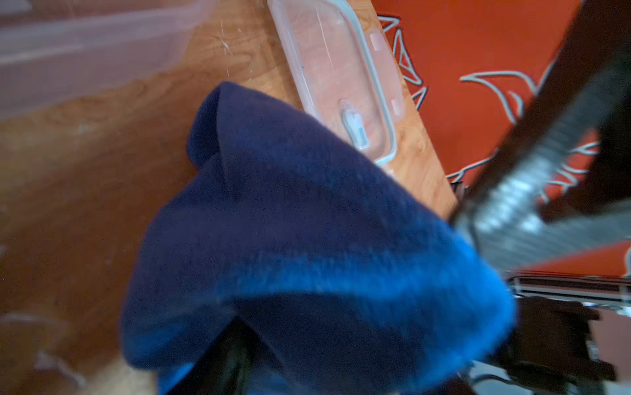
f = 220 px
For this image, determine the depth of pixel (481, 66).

40.4 centimeters

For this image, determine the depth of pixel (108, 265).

10.7 centimeters

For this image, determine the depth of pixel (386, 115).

30.7 centimeters

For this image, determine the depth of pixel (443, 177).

44.0 centimeters

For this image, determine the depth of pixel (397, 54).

46.6 centimeters

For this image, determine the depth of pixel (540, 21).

33.8 centimeters

